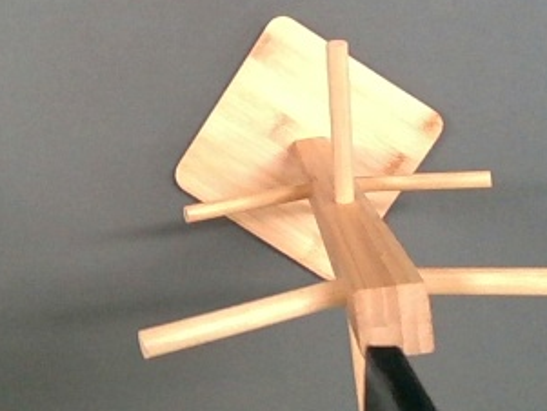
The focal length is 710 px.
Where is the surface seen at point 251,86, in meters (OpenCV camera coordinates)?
(-0.018, -0.096, 0.559)

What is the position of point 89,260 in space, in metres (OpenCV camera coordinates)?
(-0.156, 0.047, 0.594)

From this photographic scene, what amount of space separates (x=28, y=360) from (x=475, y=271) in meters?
0.46

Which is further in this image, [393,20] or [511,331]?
[511,331]

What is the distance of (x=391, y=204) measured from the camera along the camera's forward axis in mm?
594

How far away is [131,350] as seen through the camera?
61.3 centimetres

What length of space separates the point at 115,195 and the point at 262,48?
0.17m

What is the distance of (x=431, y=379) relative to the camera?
2.070 ft

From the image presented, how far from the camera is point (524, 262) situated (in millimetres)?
612

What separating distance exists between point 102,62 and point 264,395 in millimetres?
314

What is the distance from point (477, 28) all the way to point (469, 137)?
0.286ft

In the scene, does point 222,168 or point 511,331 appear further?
point 511,331

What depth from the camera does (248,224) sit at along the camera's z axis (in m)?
0.59

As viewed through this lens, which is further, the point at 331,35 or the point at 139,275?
the point at 139,275

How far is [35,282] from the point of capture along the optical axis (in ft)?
1.95

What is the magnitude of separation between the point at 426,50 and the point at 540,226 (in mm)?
173

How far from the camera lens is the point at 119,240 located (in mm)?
591

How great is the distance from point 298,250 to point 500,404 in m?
0.22

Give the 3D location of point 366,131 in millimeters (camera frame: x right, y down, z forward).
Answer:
(73, -60, 571)

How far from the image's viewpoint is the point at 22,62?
1.816ft

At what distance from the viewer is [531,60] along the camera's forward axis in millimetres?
575
